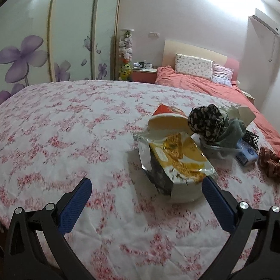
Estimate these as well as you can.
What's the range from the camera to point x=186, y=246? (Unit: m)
0.099 m

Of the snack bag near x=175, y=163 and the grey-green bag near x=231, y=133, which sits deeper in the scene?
The grey-green bag

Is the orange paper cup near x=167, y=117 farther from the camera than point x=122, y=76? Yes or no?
No

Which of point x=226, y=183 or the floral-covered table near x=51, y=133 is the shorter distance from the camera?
Point x=226, y=183

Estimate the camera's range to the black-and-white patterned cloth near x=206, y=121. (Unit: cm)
18.4 cm

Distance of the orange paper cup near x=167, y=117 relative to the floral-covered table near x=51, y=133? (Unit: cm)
21.9 cm

